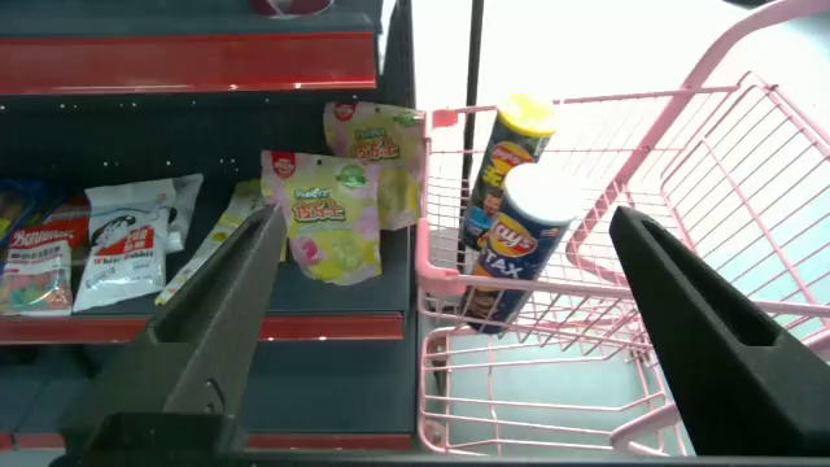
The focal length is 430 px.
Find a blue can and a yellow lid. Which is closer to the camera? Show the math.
Blue can: pixel (532, 221), depth ≈ 35.2 cm
Yellow lid: pixel (525, 114), depth ≈ 44.2 cm
Comparison: 35.2 < 44.2
Closer to the camera: blue can
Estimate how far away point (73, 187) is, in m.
0.826
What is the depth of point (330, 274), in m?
0.654
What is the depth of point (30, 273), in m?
0.667
